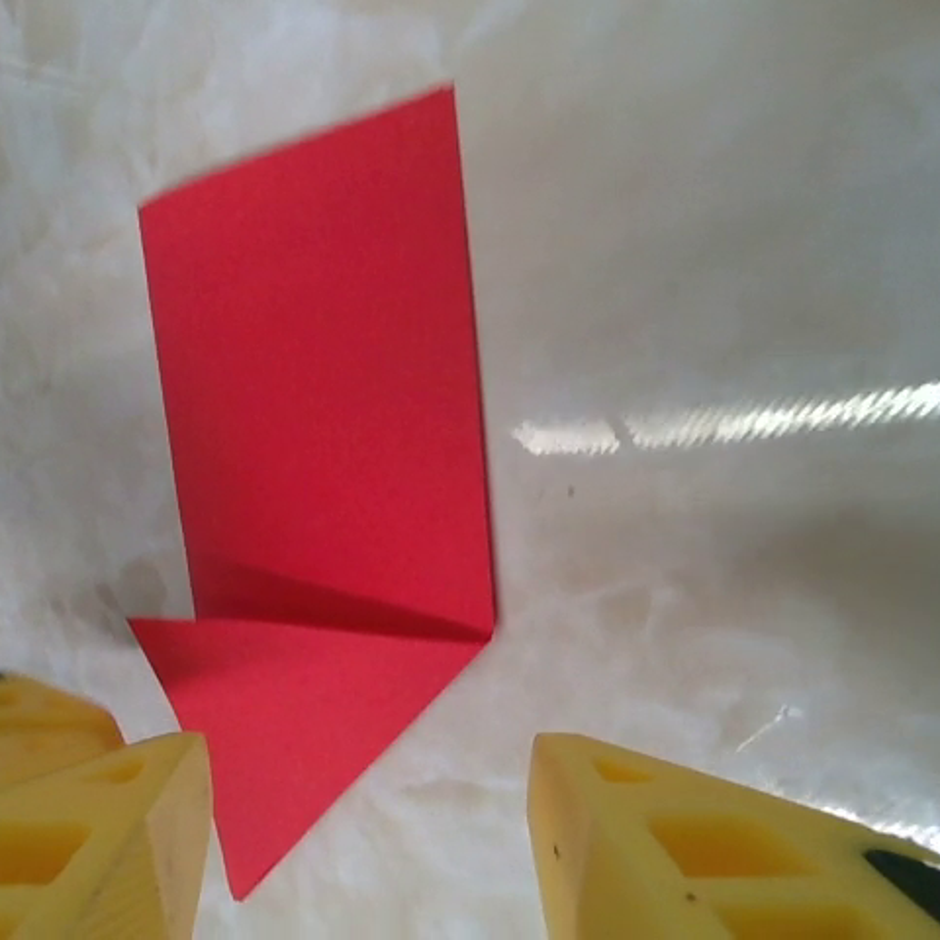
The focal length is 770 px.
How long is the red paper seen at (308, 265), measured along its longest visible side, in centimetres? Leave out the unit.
14.8

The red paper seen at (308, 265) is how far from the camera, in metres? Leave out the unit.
0.159

